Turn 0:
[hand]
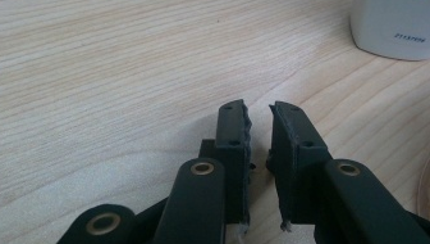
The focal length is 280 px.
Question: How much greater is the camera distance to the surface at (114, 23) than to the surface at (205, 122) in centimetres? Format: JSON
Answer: {"result_cm": 2.1}

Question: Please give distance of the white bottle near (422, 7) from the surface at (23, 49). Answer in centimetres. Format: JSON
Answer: {"result_cm": 17.2}

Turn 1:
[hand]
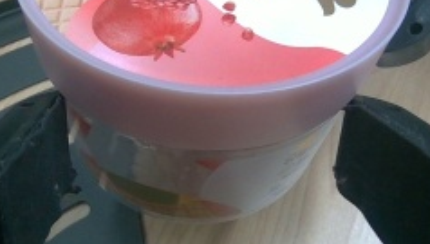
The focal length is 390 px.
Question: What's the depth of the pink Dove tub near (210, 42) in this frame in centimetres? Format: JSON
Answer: {"result_cm": 7.4}

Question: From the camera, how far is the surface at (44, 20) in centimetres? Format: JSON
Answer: {"result_cm": 7.3}

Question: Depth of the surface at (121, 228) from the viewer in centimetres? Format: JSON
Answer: {"result_cm": 17.3}

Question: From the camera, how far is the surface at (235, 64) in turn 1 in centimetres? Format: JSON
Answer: {"result_cm": 7.1}

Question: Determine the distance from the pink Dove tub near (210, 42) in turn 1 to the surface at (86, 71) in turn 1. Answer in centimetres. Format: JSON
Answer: {"result_cm": 2.4}

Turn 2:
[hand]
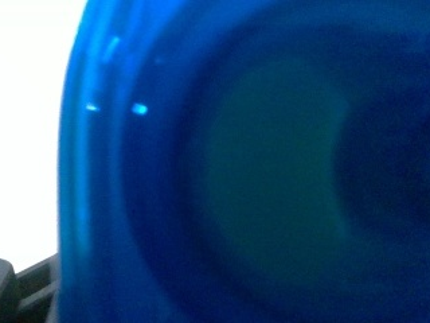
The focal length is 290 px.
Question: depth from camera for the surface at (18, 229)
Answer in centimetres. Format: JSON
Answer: {"result_cm": 20.9}

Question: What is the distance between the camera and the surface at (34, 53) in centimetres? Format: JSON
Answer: {"result_cm": 23.1}

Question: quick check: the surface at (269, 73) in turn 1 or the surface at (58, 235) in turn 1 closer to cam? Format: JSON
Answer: {"result": "surface at (269, 73) in turn 1"}

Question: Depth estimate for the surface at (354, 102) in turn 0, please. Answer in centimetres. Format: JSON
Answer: {"result_cm": 12.3}

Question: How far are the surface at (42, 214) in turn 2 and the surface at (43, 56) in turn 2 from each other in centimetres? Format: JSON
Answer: {"result_cm": 12.9}

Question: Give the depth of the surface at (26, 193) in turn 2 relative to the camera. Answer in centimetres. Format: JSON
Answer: {"result_cm": 21.4}

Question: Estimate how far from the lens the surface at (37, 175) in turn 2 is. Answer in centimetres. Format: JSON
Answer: {"result_cm": 21.5}

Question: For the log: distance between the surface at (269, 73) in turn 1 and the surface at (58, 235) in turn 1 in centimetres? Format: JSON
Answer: {"result_cm": 14.0}

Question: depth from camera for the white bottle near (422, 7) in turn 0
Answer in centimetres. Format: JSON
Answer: {"result_cm": 10.6}

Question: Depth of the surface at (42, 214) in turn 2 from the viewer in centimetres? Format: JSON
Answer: {"result_cm": 21.1}

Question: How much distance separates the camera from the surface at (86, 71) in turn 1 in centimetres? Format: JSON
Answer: {"result_cm": 7.0}

